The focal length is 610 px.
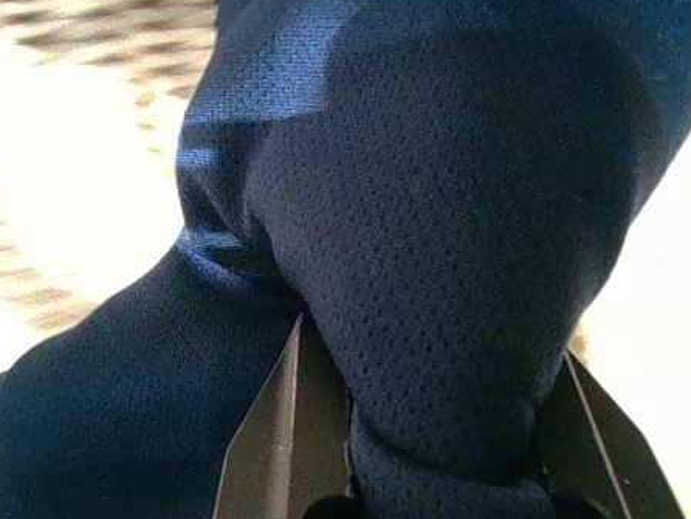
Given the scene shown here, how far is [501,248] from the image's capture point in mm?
80

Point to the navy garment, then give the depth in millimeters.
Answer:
[451, 189], 81 millimeters

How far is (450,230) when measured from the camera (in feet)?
0.263

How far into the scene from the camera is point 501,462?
76 millimetres

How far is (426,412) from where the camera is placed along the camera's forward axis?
7.7cm

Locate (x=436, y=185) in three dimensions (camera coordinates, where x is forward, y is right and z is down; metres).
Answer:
(0.082, 0.012, -0.010)

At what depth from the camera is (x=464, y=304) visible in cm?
7.8

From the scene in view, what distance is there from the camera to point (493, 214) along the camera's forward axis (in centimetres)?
8.1

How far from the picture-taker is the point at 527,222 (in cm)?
8.2

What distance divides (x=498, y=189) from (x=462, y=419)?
30mm

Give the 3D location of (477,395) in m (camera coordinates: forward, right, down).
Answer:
(0.075, 0.017, 0.017)

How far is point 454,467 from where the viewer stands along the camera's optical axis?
75 mm
